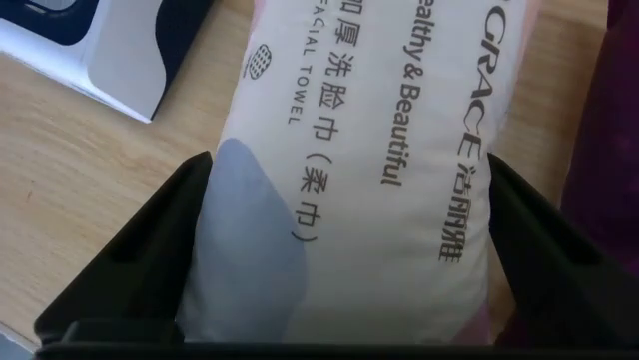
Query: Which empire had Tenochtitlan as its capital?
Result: The Aztec Empire
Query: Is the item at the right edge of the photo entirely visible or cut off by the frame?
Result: It is cut off by the frame.
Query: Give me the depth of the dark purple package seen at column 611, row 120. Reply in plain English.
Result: Seen from the camera, the dark purple package seen at column 611, row 120 lies at a depth of 144 millimetres.
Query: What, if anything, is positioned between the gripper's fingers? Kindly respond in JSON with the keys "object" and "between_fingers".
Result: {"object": "soft white pack with printed text", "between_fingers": true}
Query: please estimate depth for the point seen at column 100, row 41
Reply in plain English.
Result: In this image, the depth of the point seen at column 100, row 41 is roughly 137 millimetres.
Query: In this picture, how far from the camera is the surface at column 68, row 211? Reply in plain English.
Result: The estimated depth of the surface at column 68, row 211 from the camera is 196 millimetres.
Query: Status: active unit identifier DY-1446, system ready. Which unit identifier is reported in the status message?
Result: The reported unit identifier is DY-1446.
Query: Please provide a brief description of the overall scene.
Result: A soft, mostly white pack printed with Chinese and English text lies in the centre of the view, between two black gripper fingers, above a light wood-grain surface. A silver-white and dark navy object is partly visible at the upper left, and a dark purple item runs along the right edge.
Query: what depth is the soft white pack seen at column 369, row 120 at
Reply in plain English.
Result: The soft white pack seen at column 369, row 120 is at a depth of 80 millimetres.
